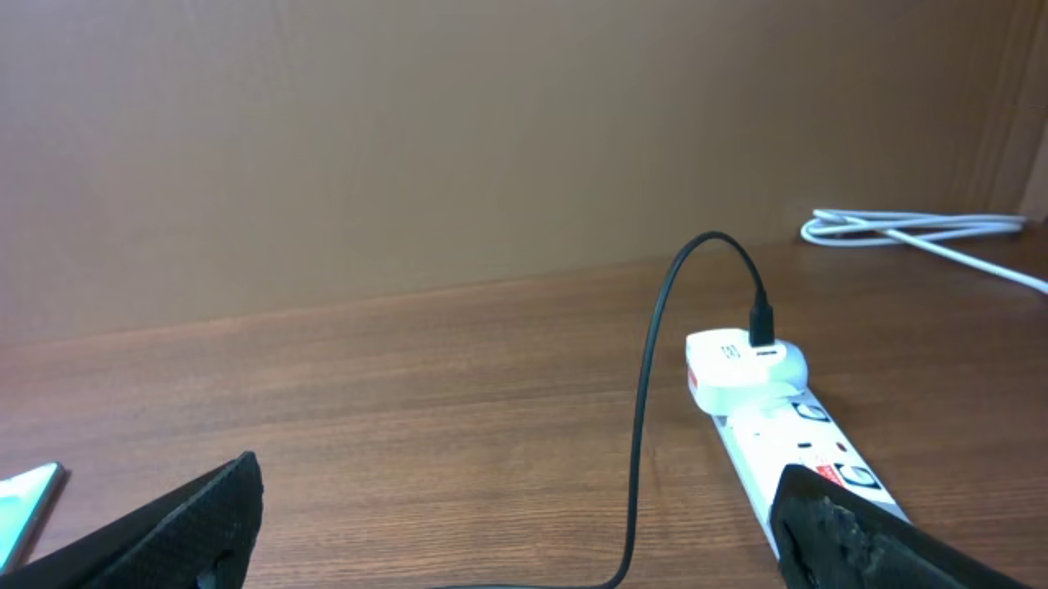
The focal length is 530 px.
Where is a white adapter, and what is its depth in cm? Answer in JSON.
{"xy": [747, 382], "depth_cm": 32.2}
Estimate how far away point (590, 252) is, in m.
0.62
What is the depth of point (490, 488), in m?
0.34
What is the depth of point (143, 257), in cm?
62.4
